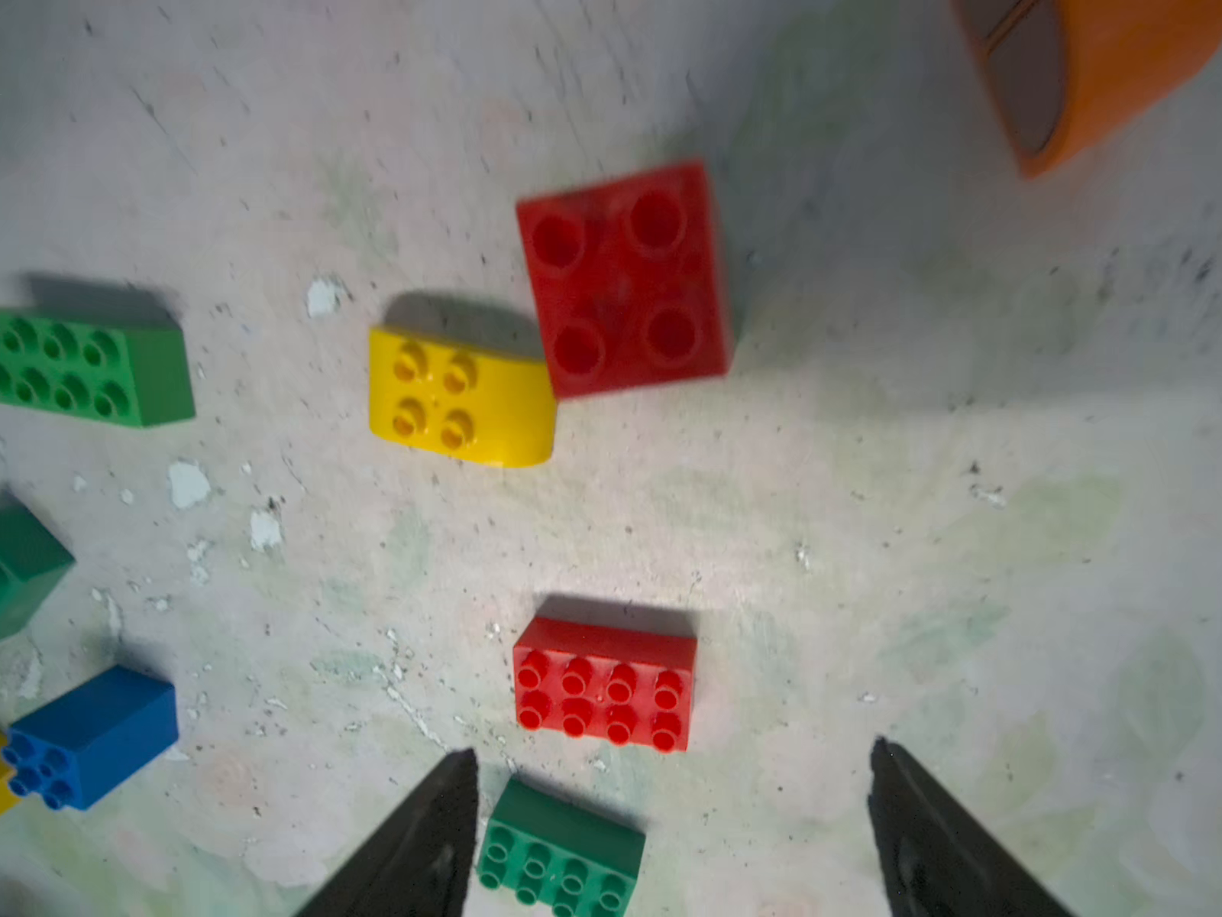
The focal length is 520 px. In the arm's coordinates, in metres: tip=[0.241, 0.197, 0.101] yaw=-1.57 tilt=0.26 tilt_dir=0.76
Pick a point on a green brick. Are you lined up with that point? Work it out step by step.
Green brick: at (107, 374)
Where the gripper would land: (710, 553)
Gap right in the picture ≈ -0.208 m
Gap up in the picture ≈ 0.057 m
Picture right, in the arm's axes = (cos(yaw), sin(yaw)) = (cos(-1.57), sin(-1.57)) = (0.001, -1.000)
Picture up, in the arm's axes = (-sin(yaw), cos(yaw)) = (1.000, 0.001)
Move = gap right × picture right + gap up × picture up = -0.208 × (0.001, -1.000) + 0.057 × (1.000, 0.001) = (0.057, 0.208) m
New position = tip + move = (0.241, 0.197) + (0.057, 0.208) = (0.298, 0.405) m
Distance to move = √(0.057² + 0.208²) = 0.216 m
Lined up (within 0.02 m)? 0.216 ≥ 0.02, so no
